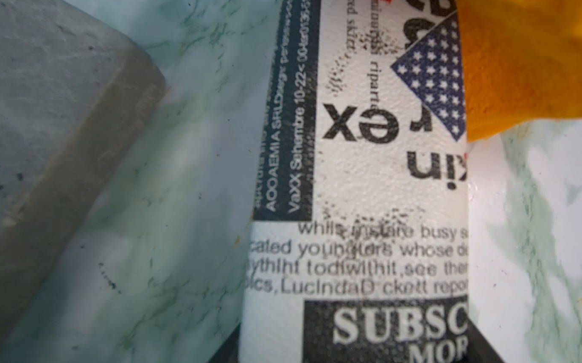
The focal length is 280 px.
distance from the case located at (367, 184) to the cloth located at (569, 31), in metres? Roughly 0.05m.
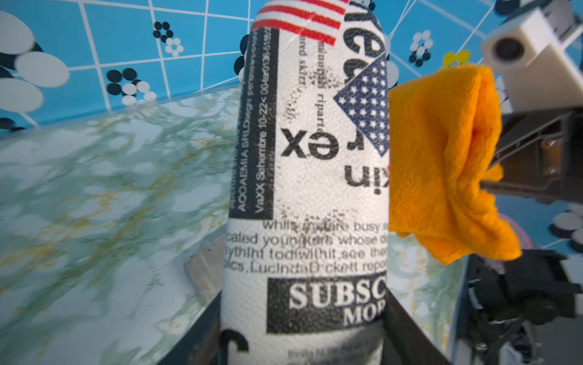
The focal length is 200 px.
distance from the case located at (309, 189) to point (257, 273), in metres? Roughly 0.03m.
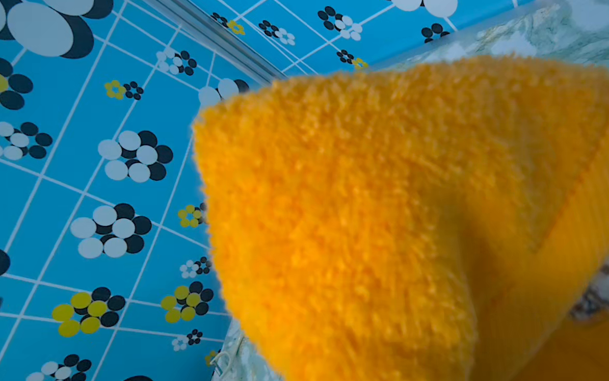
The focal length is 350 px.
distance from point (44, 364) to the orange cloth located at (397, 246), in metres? Roughly 0.82m.
